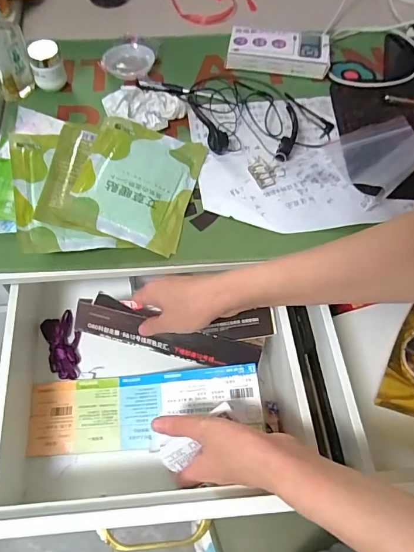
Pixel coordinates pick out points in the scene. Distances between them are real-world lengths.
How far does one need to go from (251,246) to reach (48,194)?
0.216m

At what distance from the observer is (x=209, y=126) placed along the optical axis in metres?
0.470

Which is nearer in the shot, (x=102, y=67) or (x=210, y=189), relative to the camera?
(x=210, y=189)

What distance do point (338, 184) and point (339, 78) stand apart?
0.194 meters

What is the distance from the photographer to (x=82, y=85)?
0.536 meters

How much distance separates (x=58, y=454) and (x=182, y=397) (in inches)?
5.65

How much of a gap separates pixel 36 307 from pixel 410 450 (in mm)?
451

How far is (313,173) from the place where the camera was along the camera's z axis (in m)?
0.476

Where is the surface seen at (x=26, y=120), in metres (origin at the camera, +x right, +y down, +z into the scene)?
(-0.214, -0.184, 0.454)

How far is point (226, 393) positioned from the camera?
42.0cm

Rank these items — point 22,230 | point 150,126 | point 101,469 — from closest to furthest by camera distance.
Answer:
point 22,230 → point 101,469 → point 150,126

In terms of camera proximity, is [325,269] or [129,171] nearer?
[325,269]

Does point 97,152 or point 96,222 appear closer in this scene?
point 96,222

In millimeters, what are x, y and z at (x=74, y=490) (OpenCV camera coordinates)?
(-137, 218, 401)

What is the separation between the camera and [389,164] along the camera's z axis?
45.5 centimetres

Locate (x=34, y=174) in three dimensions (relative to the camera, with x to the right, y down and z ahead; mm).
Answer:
(-185, -109, 411)

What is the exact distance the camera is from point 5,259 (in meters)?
0.390

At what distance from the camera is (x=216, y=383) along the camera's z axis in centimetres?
42.4

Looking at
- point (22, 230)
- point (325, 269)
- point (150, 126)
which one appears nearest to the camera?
point (325, 269)

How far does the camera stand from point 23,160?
417mm

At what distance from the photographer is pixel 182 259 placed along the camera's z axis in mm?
409

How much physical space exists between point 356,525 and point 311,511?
1.10 inches
